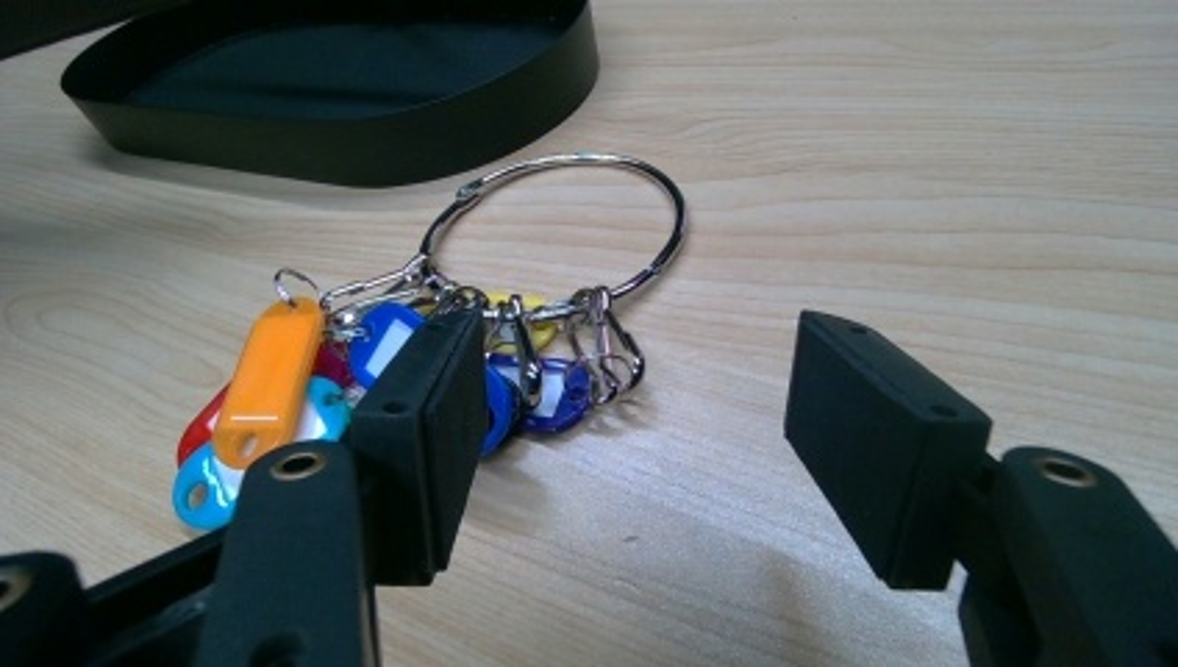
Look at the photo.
In a left-to-right mirrored copy of this picture, which half holds the part of the black tray near x=373, y=93: left or right? Right
Numbering them 1 and 2 from the right in this photo, which gets number 1, the orange tag near x=268, y=384 or the blue tag near x=565, y=398? The blue tag
Tap the blue tag near x=565, y=398 on its right side, camera view. Does the blue tag near x=565, y=398 end up farther or closer, relative to the orange tag near x=268, y=384? Closer
Suppose the left side of the image were blacked out. Would the part of the black tray near x=373, y=93 be hidden? Yes
